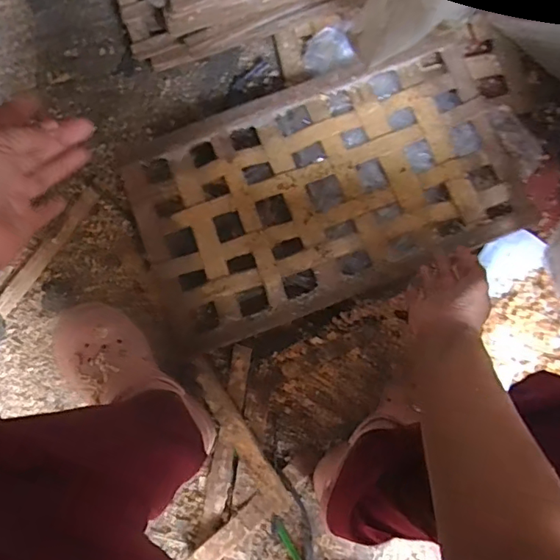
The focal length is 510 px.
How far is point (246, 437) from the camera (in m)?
0.690
